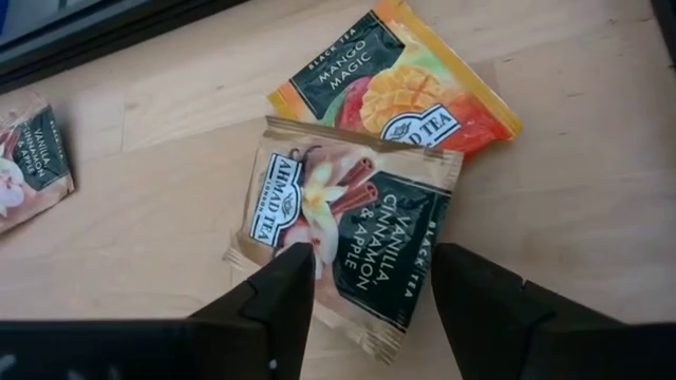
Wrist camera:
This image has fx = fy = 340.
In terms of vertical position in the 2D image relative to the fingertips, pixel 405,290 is further down.
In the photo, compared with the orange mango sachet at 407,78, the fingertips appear lower.
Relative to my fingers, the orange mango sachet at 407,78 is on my right.
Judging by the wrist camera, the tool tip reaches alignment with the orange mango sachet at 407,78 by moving up.
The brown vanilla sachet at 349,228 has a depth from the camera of 10 centimeters.
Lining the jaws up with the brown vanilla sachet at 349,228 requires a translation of 1 centimeter left and 1 centimeter up.
